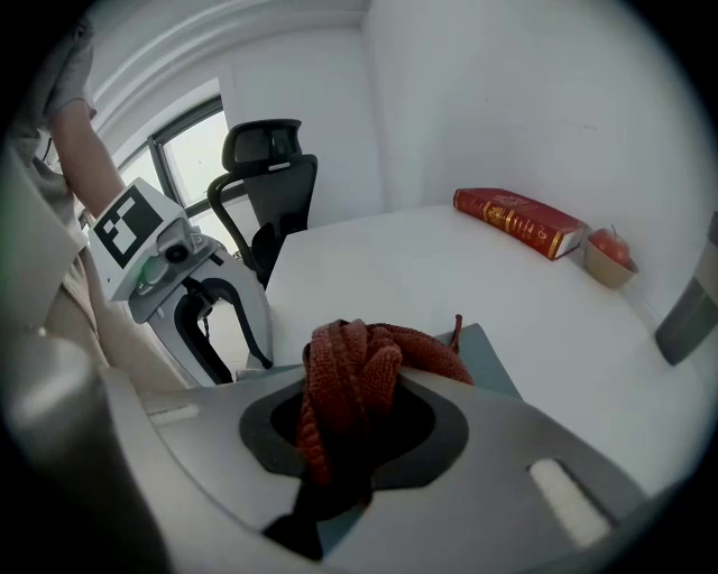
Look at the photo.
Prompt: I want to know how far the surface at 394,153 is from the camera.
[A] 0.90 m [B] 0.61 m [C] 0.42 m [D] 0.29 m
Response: [A] 0.90 m

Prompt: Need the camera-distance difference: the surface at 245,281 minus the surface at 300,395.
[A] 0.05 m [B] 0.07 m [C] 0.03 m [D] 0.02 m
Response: [B] 0.07 m

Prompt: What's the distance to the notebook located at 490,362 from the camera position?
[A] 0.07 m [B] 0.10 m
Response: [B] 0.10 m

